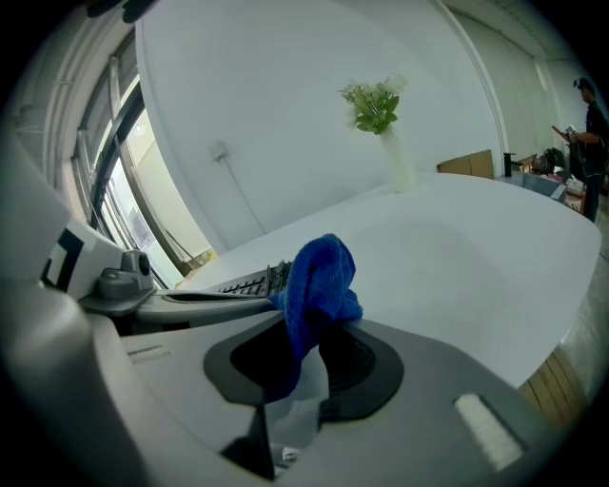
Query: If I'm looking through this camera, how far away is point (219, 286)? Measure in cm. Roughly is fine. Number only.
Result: 28
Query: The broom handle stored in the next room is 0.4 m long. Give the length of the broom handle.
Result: 0.4 m
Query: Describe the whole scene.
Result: A gripper is working over a white table in a bright room with white walls and a large window on the left. Flowers in a pale vase stand on the table, and a blue cloth is at the gripper. A person stands in the background on the right.
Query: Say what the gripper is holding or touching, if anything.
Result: The gripper is holding a blue cloth.
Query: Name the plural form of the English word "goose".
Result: Geese
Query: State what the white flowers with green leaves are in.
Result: The flowers are in a white vase.
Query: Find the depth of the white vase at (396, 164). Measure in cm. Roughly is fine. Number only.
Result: 32
